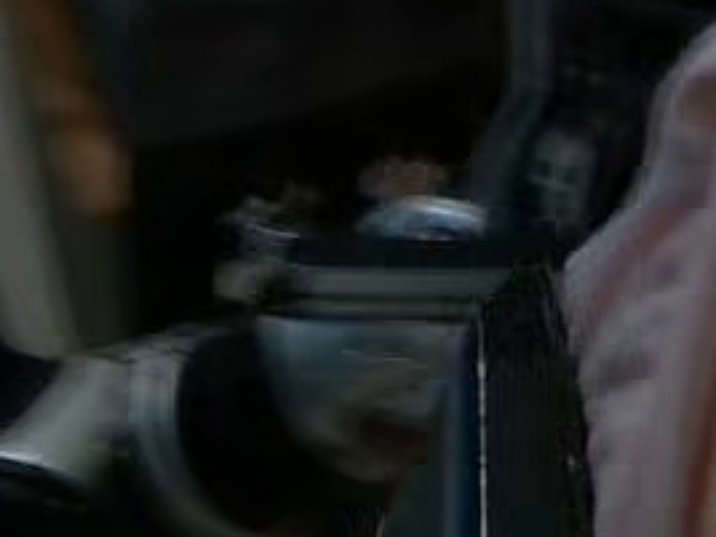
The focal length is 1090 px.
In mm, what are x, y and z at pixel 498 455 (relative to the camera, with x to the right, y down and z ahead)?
(9, 12, 73)

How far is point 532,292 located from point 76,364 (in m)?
0.263

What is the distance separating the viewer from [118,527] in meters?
0.310

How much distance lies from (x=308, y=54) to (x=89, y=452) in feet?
2.028

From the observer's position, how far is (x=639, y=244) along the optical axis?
0.266ft

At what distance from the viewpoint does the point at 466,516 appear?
7.1cm

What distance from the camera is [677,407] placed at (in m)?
0.071

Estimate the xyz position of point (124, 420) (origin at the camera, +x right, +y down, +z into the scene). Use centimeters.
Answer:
(-6.4, 4.1, 31.2)

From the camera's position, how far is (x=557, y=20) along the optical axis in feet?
0.545

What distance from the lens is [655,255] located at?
0.260 ft

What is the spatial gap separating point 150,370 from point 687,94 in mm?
254

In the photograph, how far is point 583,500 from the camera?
71mm

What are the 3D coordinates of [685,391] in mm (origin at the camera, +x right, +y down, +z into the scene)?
(22, 8, 71)

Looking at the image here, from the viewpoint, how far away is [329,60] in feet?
2.906

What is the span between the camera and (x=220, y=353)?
304 millimetres
